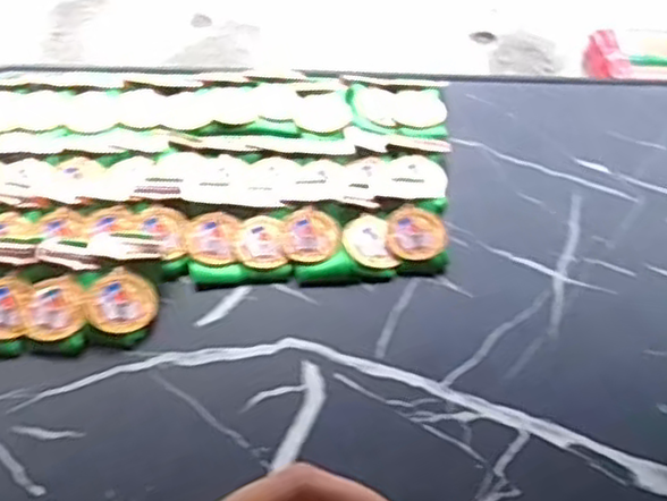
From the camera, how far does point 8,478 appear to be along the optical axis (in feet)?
1.33

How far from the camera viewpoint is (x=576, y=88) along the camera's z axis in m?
0.62

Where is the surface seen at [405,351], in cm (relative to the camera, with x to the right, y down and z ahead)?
(4.1, 5.8, 46.1)

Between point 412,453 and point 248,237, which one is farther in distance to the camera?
point 248,237

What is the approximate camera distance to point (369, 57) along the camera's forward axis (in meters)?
1.91

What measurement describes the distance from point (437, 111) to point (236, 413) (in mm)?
276

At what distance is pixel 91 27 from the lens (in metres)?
1.86

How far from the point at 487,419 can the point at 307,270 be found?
137mm

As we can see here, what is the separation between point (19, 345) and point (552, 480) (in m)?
0.29

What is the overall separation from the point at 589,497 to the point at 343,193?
23.2cm

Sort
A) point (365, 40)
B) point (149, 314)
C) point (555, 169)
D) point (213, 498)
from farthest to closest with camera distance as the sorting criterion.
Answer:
point (365, 40) > point (555, 169) > point (149, 314) > point (213, 498)

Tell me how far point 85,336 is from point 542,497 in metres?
0.26

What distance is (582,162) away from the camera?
1.868 ft

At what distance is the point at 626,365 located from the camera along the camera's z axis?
460 millimetres

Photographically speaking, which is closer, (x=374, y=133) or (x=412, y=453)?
(x=412, y=453)

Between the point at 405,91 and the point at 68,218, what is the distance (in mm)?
259

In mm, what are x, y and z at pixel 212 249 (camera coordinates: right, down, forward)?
(-74, 0, 495)

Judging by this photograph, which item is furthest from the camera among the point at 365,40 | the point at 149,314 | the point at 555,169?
the point at 365,40

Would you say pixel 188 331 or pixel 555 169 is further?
pixel 555 169

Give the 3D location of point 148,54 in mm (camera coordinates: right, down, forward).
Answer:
(-424, -448, 1839)

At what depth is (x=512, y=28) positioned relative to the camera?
1.97 metres

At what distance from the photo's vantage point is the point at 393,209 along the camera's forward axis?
52.1 centimetres

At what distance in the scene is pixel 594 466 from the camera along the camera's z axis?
0.42 m
